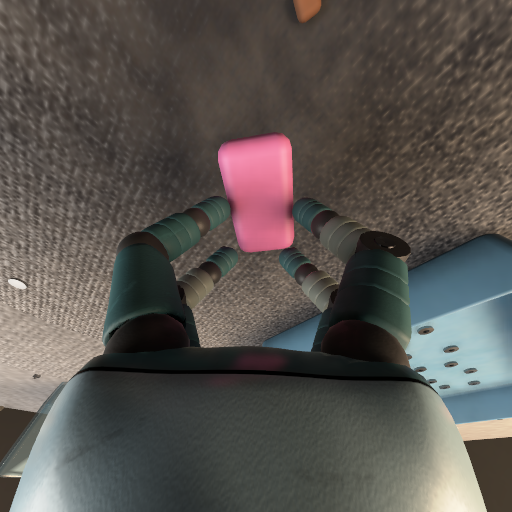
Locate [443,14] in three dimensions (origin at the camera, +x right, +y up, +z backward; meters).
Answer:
(0.119, 0.153, -0.118)

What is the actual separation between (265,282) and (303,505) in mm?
253

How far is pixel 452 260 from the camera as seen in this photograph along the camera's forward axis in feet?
0.72

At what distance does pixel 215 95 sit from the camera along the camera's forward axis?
145mm

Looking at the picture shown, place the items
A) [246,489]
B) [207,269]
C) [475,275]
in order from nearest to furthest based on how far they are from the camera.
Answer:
[246,489], [207,269], [475,275]

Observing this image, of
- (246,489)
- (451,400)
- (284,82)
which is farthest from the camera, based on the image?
(451,400)

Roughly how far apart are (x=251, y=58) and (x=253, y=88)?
0.02m

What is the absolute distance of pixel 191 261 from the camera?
0.824ft

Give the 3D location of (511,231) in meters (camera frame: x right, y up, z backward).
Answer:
(0.293, 0.028, -0.214)

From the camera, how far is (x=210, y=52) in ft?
0.43

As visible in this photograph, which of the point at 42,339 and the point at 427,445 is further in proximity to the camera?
the point at 42,339

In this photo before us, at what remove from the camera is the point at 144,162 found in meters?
0.17

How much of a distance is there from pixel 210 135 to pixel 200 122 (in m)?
0.01

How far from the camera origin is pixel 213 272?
117 mm

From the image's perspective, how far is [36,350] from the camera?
1.402ft

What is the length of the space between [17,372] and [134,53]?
0.83 m

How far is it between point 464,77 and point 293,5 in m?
0.13

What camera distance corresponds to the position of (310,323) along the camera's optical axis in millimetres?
317

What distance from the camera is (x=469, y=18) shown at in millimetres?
119

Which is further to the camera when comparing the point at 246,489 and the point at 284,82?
the point at 284,82

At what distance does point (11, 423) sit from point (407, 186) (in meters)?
2.02

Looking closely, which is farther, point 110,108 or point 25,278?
point 25,278

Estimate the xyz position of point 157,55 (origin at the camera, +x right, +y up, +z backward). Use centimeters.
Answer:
(-6.9, 14.1, -13.2)
